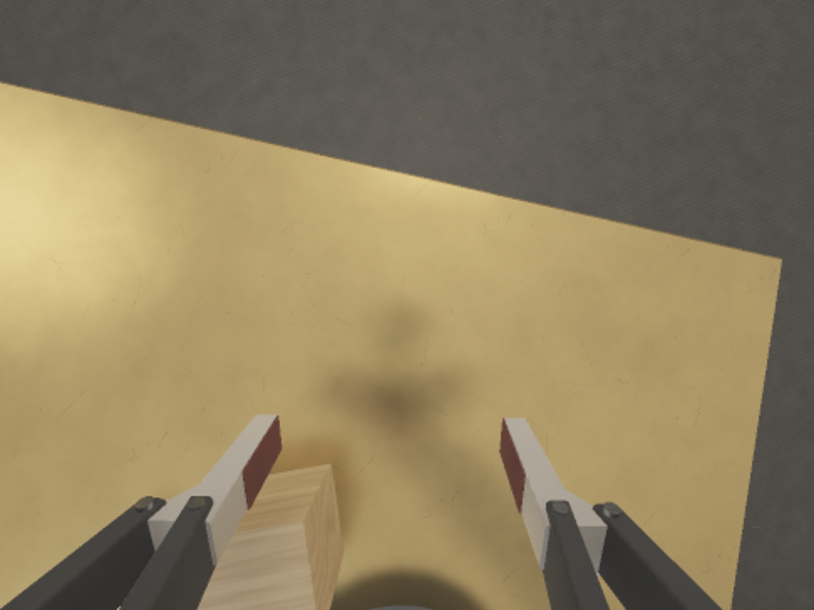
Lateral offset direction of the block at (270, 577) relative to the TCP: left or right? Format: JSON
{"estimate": "left"}
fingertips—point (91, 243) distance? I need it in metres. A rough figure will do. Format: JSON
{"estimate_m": 0.24}
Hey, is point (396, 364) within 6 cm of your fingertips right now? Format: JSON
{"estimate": false}
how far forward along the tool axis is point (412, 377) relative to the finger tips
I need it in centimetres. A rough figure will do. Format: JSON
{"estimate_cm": 9}
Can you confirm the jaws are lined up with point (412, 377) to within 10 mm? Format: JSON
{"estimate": false}
